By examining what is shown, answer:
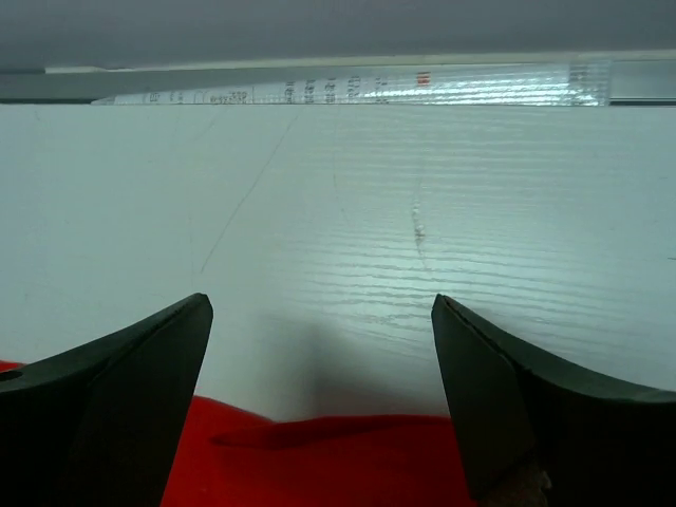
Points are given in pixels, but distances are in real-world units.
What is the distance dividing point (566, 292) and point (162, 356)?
0.154 m

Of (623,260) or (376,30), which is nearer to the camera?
(623,260)

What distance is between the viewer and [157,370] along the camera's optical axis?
10.7 centimetres

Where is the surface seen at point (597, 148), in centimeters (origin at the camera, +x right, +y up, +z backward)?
(11.0, 4.7, -17.4)

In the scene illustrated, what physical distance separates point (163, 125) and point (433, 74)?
158mm

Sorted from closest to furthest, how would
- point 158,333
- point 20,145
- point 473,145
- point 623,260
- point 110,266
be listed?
point 158,333 < point 623,260 < point 473,145 < point 110,266 < point 20,145

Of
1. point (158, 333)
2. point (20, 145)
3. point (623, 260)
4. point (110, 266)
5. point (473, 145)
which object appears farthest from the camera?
point (20, 145)

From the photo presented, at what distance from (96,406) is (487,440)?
0.280 ft

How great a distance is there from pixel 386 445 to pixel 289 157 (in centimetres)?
14.8

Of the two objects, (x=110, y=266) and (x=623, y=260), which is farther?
(x=110, y=266)

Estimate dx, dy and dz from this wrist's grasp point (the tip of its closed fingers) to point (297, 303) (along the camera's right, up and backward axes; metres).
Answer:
(-0.014, -0.005, -0.056)

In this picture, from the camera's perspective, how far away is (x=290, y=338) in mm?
204

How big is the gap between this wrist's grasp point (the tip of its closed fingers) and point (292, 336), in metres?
0.061

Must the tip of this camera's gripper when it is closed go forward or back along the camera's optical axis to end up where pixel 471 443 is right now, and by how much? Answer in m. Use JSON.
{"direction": "back", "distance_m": 0.041}

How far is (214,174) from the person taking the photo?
230mm

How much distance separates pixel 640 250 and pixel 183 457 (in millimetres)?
230

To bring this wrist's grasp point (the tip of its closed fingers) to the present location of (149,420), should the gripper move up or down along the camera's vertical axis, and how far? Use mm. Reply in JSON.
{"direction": "down", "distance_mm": 24}

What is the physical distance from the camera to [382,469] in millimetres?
181

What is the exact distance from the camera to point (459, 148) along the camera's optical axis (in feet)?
0.629

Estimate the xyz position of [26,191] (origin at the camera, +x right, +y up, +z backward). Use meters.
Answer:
(-0.209, 0.046, -0.274)

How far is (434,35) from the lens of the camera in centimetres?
20.1

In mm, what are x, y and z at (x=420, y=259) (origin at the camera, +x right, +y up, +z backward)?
(38, 0, -190)

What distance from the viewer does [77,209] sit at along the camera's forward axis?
0.847 ft

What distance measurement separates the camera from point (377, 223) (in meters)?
0.199

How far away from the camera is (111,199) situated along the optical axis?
0.823ft

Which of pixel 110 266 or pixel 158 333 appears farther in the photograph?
pixel 110 266

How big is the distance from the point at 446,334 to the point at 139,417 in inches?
3.57
